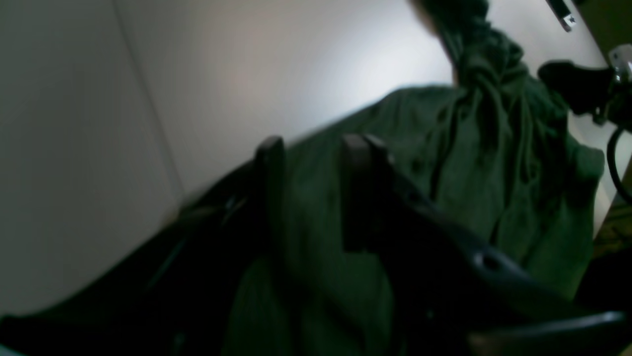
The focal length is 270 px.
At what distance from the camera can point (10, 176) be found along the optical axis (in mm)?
130

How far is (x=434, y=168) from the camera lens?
0.26 metres

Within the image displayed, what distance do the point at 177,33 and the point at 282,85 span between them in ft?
0.27

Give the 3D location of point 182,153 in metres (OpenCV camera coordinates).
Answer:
(-0.088, -0.017, 0.170)

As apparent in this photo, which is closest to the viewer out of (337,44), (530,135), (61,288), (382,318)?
(61,288)

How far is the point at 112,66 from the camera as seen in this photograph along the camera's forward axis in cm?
16.4

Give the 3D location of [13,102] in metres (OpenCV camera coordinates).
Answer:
(-0.162, -0.041, 0.137)

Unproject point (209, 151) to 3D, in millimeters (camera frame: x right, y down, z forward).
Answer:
(-74, -20, 178)

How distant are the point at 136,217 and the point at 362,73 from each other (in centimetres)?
22.7

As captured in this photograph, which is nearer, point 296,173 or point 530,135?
point 296,173

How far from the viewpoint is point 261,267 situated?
0.565 feet

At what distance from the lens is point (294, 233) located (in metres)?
0.18

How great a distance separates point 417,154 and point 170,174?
202mm

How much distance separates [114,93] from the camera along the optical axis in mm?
161

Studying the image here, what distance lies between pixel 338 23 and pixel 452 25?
201 millimetres

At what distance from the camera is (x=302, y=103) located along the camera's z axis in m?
0.22

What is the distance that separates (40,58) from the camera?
148 millimetres

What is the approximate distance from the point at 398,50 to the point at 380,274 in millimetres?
249

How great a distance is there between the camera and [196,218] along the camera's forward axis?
7.1 centimetres

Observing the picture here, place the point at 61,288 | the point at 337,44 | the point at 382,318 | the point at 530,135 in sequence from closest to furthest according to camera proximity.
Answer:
the point at 61,288 < the point at 382,318 < the point at 337,44 < the point at 530,135

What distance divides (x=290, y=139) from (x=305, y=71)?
0.07 meters

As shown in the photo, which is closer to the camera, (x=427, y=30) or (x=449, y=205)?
(x=449, y=205)
